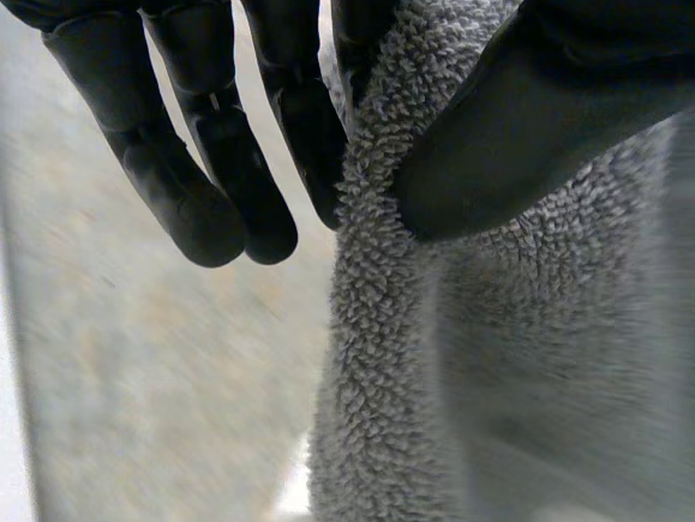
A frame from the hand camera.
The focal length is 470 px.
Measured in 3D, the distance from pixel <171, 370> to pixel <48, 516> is 0.217 metres.
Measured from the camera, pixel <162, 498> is 0.545 metres away.
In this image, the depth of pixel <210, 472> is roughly 0.548 metres.
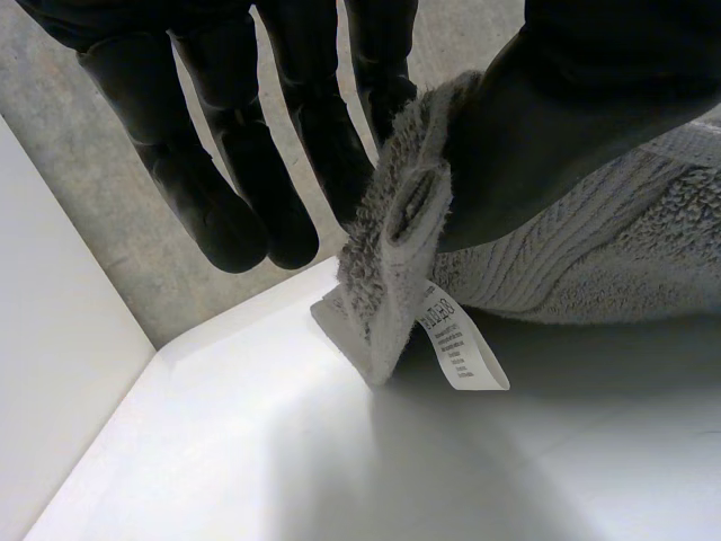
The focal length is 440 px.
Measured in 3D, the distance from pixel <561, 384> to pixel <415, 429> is 0.068 metres.
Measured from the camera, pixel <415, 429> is 0.207 metres away.
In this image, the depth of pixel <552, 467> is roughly 0.153 metres.
